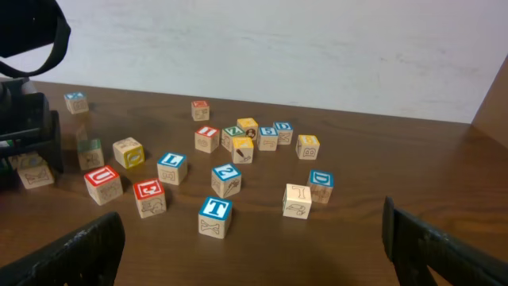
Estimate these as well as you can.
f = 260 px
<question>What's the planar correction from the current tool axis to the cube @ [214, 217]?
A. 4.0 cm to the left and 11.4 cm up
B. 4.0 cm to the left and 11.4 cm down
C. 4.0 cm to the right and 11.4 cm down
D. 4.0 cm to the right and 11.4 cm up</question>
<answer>B</answer>
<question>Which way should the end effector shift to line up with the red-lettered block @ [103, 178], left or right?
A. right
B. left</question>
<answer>B</answer>
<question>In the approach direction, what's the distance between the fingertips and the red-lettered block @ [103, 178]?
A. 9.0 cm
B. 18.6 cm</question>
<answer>B</answer>
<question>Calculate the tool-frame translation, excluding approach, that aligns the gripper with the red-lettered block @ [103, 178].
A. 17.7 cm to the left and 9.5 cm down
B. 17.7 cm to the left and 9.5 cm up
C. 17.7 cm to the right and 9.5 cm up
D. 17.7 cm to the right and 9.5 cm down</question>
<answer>A</answer>
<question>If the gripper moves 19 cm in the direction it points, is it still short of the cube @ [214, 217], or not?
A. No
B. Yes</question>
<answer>A</answer>
